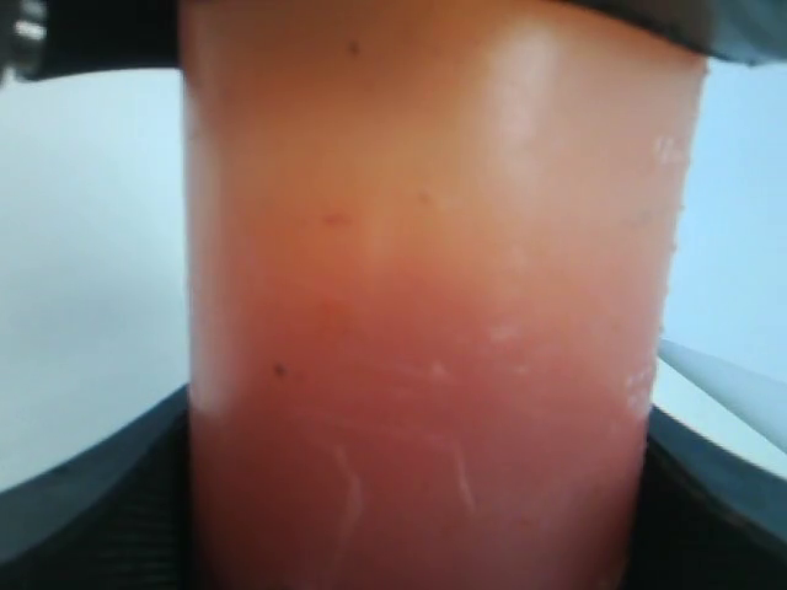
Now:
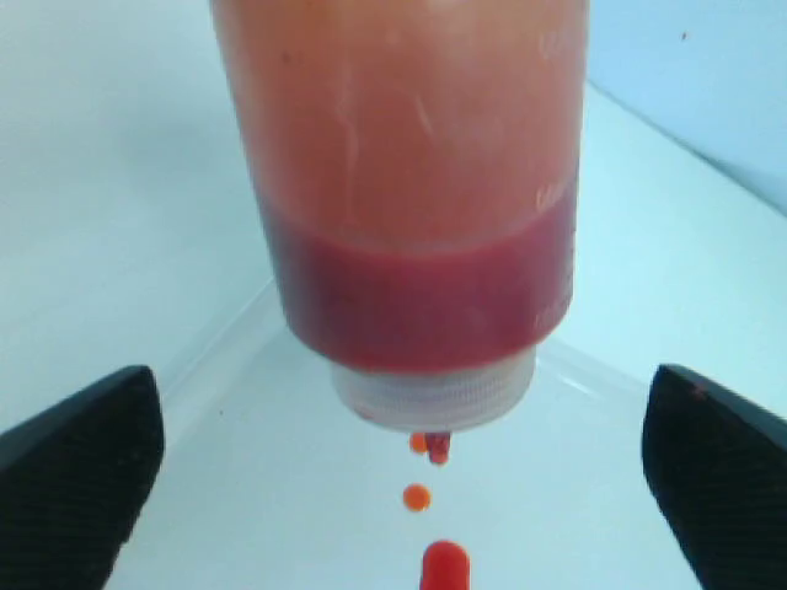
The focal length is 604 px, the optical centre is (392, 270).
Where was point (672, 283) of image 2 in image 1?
hidden
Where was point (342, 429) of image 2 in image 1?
out of view
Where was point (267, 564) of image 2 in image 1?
out of view
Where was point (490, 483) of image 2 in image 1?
out of view
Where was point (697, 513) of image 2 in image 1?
on the gripper
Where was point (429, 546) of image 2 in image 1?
out of view
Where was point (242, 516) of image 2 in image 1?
out of view
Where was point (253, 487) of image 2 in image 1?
out of view
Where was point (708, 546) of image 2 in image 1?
on the gripper
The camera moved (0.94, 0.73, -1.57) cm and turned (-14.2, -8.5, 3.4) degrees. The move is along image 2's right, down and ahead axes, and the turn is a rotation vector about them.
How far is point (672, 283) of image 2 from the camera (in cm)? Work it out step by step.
In image 1: hidden, so can't triangulate
Depth: about 30.6 cm
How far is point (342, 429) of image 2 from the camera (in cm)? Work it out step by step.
In image 1: out of view, so can't triangulate
Depth: about 26.3 cm
